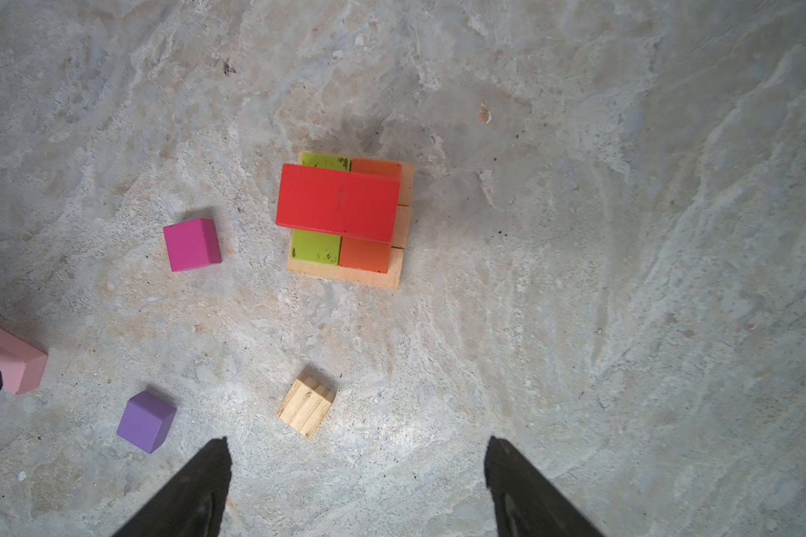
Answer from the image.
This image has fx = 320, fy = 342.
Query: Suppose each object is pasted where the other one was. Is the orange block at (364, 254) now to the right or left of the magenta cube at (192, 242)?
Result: left
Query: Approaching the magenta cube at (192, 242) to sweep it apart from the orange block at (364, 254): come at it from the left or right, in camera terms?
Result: right
